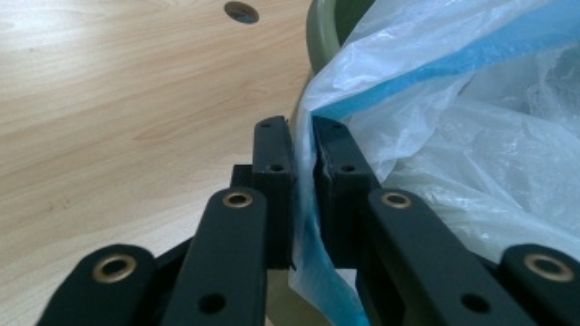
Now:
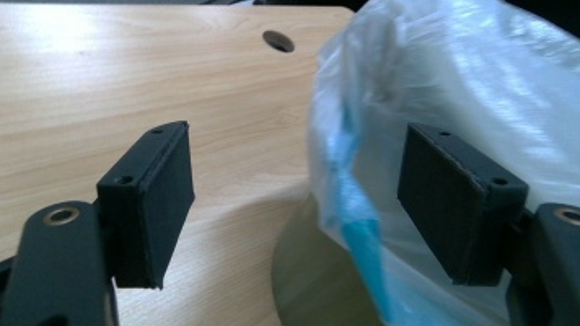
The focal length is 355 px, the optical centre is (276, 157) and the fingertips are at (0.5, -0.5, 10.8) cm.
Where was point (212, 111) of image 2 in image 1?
[176, 96]
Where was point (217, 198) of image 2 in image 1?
[186, 185]
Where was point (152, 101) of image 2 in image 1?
[111, 94]
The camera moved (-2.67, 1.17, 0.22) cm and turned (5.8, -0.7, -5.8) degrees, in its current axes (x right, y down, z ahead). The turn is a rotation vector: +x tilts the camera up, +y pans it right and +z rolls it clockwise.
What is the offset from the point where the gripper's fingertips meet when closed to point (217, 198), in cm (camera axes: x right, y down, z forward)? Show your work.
In image 1: (186, 185)
Lens distortion: small
With the camera's turn undone = (186, 185) rotated by (-5.8, 0.7, 5.8) degrees = (185, 212)
Disparity in x = 185 - 217 = -32 px
Pixels from centre = 185 - 276 = -91 px
Depth = (focal length * move right - pixels from centre * move ahead) / disparity = (355 * (-2.67) - (-91) * 0.22) / (-32) = (-947.85 - (-20.02)) / (-32) = -927.83 / (-32) = 29.0 cm
Right of the camera = (x - centre x) * depth / focal length = (217 - 276) * 29.0 / 355 = -4.8 cm
Down from the camera = (y - centre y) * depth / focal length = (198 - 157) * 29.0 / 355 = 3.3 cm
Offset = (right, down, depth) - fingertips = (-4.8, 3.3, 29.0) - (0.5, -0.5, 10.8) = (-5.3, 3.8, 18.2) cm
Would the fingertips close on that exact spot? no
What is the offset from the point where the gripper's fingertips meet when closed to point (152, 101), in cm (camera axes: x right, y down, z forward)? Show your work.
In image 1: (111, 94)
Lens distortion: small
With the camera's turn undone = (111, 94) rotated by (-5.8, 0.7, 5.8) degrees = (124, 115)
Disparity in x = 124 - 152 = -28 px
Pixels from centre = 124 - 276 = -152 px
Depth = (focal length * move right - pixels from centre * move ahead) / disparity = (355 * (-2.67) - (-152) * 0.22) / (-28) = (-947.85 - (-33.44)) / (-28) = -914.41 / (-28) = 32.7 cm
Right of the camera = (x - centre x) * depth / focal length = (152 - 276) * 32.7 / 355 = -11.4 cm
Down from the camera = (y - centre y) * depth / focal length = (101 - 157) * 32.7 / 355 = -5.2 cm
Offset = (right, down, depth) - fingertips = (-11.4, -5.2, 32.7) - (0.5, -0.5, 10.8) = (-11.9, -4.7, 21.9) cm
Would the fingertips close on that exact spot? no
